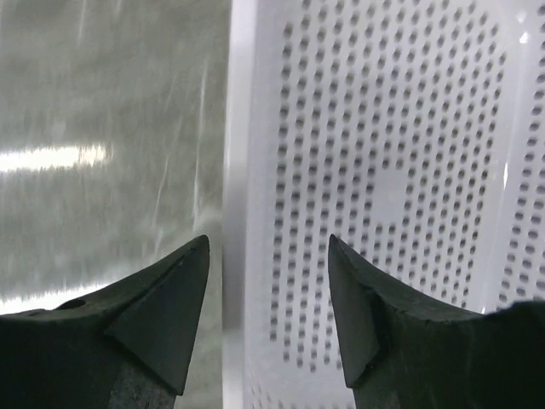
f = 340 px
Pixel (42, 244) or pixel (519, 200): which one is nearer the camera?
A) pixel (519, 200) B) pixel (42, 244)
B)
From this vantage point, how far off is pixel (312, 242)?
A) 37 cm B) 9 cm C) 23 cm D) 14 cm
C)
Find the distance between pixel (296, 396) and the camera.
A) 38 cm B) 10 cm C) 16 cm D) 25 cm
D)
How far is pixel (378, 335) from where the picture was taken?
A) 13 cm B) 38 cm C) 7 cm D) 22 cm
C)
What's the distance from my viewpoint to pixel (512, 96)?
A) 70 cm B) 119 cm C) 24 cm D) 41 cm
C)
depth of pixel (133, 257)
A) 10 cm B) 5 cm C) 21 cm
C)
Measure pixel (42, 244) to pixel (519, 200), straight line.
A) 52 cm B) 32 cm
B)
